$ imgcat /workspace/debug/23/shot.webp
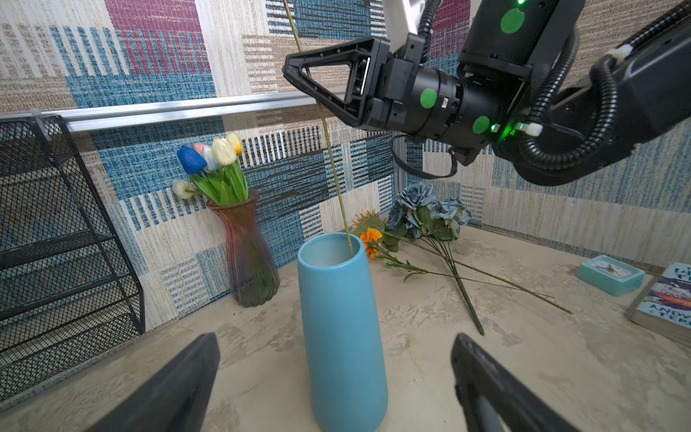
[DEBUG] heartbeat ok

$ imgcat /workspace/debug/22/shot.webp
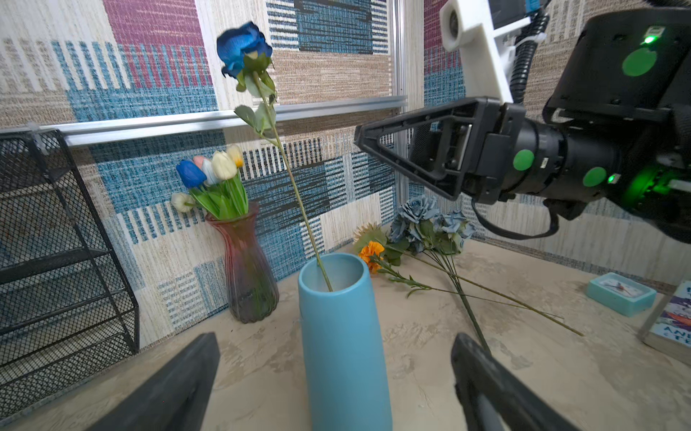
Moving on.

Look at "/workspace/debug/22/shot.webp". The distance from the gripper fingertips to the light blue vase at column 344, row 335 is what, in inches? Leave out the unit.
5.3

